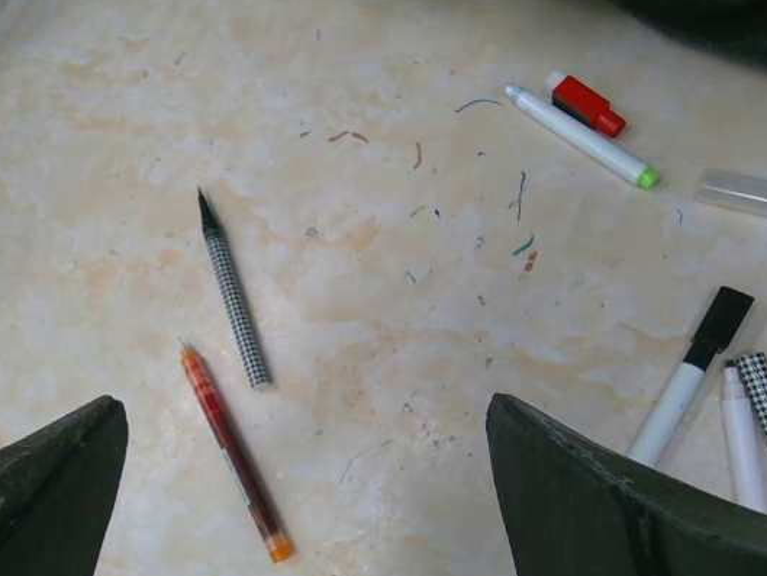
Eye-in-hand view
Q1. If a text caption were centered exactly between the black cap at (x=731, y=305) and the grey pen at (x=218, y=253), on which side of the caption would the black cap at (x=731, y=305) be: right or left?
A1. right

Q2. If this image were projected onto a thin screen and watched from behind the screen, would the grey pen at (x=218, y=253) appear to the left or right of the white pen at (x=547, y=115)?
A2. right

Q3. Scanning the image like a line of English text, which would you come to first, the white pen at (x=547, y=115) or the black cap at (x=731, y=305)?
A3. the white pen

Q4. Suppose the image is a map with north at the bottom. Is the black cap at (x=731, y=305) north of the white pen at (x=547, y=115)?
A4. yes

